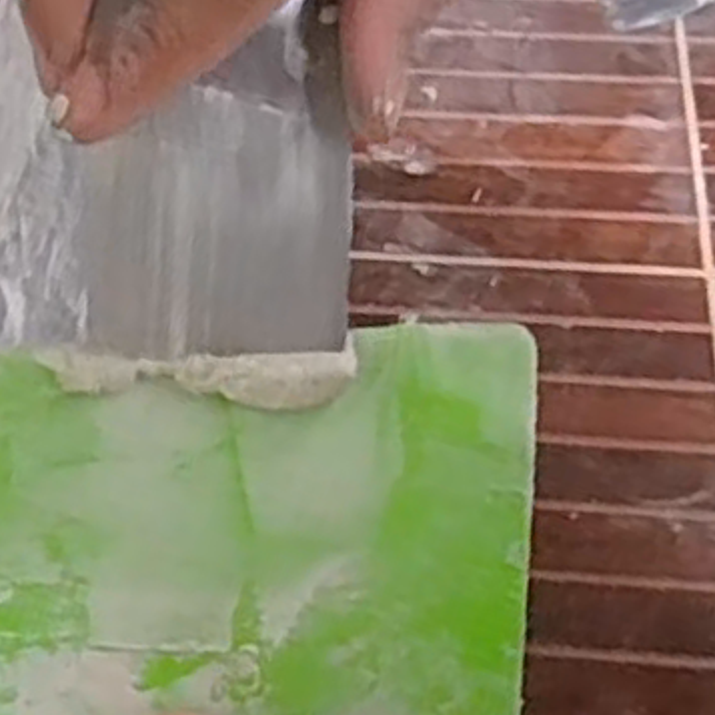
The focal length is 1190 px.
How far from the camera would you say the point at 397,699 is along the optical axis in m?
0.21

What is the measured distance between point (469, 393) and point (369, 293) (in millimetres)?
481

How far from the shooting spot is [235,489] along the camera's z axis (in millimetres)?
215

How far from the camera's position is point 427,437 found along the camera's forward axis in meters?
0.22

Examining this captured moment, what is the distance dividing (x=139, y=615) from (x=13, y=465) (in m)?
0.03

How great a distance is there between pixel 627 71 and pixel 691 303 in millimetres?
196

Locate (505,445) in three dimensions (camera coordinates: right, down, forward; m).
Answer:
(0.028, 0.017, 0.227)

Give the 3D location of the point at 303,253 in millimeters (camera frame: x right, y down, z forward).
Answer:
(-10, -19, 215)

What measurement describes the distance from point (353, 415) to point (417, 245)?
0.52 metres

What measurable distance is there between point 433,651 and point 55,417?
80 mm

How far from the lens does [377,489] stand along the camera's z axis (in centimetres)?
22.0

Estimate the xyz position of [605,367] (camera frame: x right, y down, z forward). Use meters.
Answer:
(0.140, 0.006, 0.686)

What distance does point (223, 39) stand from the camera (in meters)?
0.18

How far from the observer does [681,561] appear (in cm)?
62.4

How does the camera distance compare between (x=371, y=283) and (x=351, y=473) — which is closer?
(x=351, y=473)

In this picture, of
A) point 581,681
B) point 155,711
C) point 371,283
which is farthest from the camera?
point 371,283

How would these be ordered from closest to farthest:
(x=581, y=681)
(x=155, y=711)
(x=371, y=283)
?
(x=155, y=711), (x=581, y=681), (x=371, y=283)

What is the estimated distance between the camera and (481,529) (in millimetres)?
223

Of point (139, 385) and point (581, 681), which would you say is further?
point (581, 681)

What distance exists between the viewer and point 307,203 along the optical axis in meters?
0.21

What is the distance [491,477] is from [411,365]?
0.03 metres

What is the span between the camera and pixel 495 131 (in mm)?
789

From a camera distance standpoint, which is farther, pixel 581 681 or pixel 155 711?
pixel 581 681
